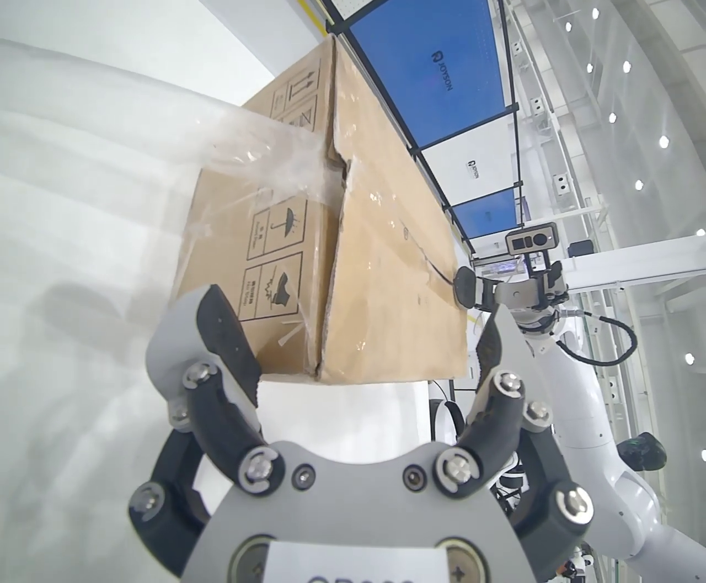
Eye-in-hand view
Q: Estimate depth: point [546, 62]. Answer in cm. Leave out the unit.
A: 500.9
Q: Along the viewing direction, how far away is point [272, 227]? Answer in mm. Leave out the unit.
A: 158
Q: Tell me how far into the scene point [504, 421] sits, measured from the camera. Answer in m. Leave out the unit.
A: 0.069
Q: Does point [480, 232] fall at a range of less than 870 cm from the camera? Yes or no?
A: yes
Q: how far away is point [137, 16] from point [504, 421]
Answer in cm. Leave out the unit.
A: 40.0
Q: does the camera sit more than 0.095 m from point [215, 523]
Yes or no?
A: no
